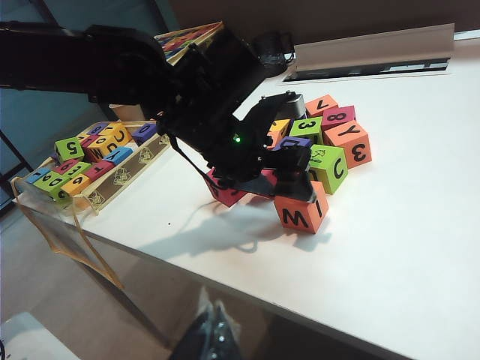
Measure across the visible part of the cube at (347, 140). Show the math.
Actual size ≈ 6.7 cm
Opposite edges: (342, 125), (357, 165)
Size in pixels = sqrt((357 - 342)^2 + (165 - 125)^2) = 43 px
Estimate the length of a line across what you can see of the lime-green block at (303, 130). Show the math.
Actual size ≈ 5.2 cm
Opposite edges: (290, 131), (320, 130)
Size in pixels = sqrt((320 - 290)^2 + (131 - 130)^2) = 30 px
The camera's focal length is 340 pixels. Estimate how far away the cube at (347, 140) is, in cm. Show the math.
Depth = focal length * actual size / size in pixels = 340 * 6.7 / 43 = 53.0 cm
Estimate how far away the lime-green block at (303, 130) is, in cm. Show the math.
Depth = focal length * actual size / size in pixels = 340 * 5.2 / 30 = 58.9 cm
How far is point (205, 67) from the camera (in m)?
0.309
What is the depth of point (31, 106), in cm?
256.6
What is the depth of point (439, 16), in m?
0.720
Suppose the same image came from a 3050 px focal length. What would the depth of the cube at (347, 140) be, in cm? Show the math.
Depth = focal length * actual size / size in pixels = 3050 * 6.7 / 43 = 475.2 cm
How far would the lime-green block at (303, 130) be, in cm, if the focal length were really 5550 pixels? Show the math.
Depth = focal length * actual size / size in pixels = 5550 * 5.2 / 30 = 962.0 cm
